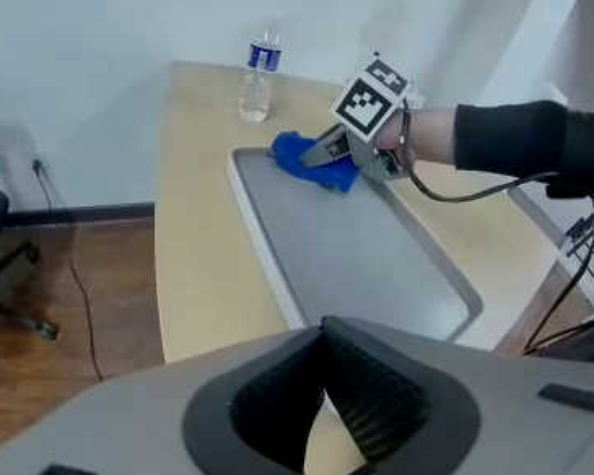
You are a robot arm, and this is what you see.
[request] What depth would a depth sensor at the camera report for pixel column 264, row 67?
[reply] About 16.0 inches
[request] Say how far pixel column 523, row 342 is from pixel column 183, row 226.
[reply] About 84.4 inches
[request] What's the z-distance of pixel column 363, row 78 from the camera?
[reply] About 9.1 inches
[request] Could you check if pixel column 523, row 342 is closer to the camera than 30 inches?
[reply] No
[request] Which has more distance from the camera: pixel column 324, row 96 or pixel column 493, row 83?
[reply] Pixel column 493, row 83
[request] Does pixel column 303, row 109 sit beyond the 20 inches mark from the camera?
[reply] Yes
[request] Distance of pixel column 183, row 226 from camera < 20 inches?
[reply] Yes
